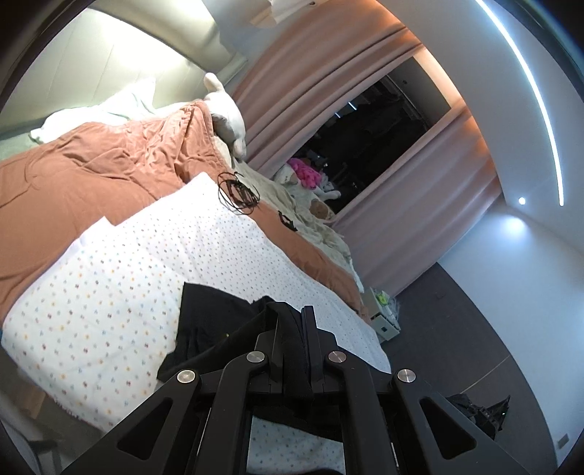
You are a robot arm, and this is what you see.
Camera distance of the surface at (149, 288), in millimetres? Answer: around 377 millimetres
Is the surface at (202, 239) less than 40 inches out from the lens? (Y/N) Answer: Y
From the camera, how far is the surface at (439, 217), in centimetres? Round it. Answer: around 178 centimetres
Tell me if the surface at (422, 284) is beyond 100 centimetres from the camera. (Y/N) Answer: Y
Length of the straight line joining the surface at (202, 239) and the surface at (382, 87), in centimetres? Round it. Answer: around 267 centimetres
